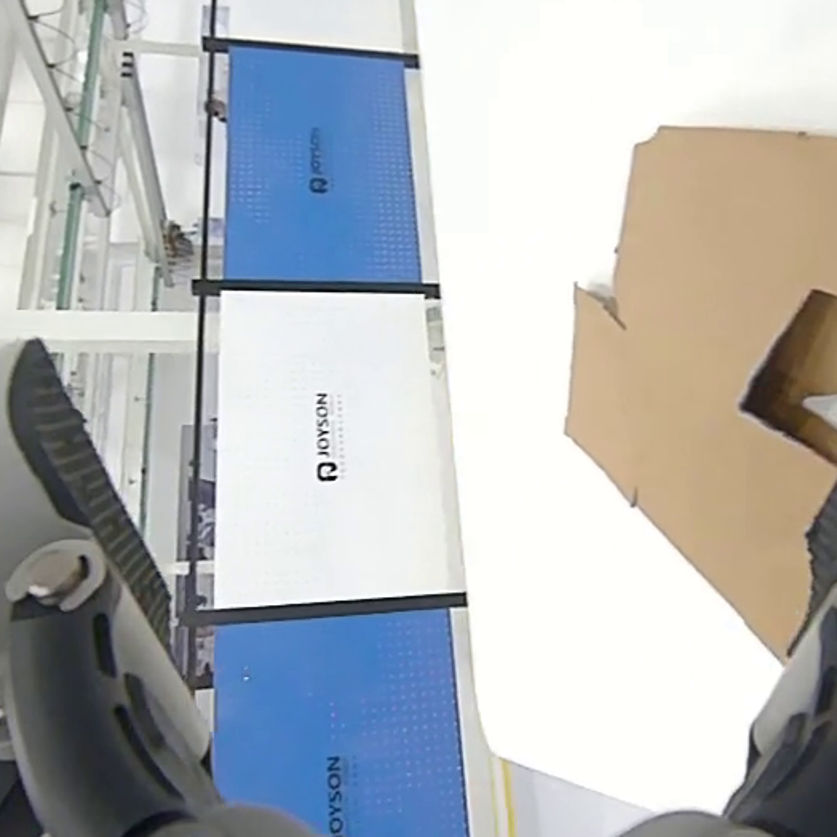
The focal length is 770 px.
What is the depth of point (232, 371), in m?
3.216
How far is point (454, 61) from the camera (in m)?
0.677
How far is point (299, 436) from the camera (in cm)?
316.0
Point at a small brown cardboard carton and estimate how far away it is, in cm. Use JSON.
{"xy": [769, 288], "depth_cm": 21.3}
